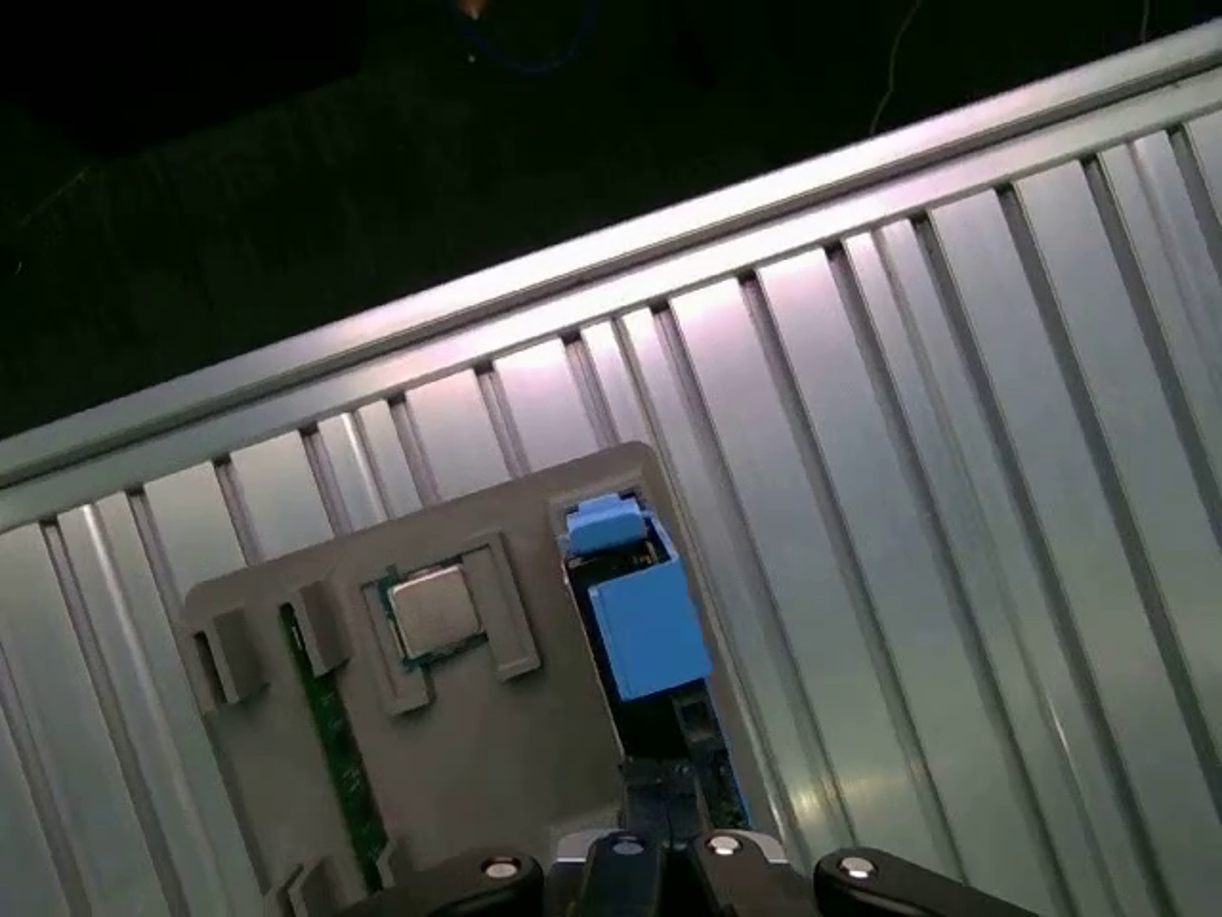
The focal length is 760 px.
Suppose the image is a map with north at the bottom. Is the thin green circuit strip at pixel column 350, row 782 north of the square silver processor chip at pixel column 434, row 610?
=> yes
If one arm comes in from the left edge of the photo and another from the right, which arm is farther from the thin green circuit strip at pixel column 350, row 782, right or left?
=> right
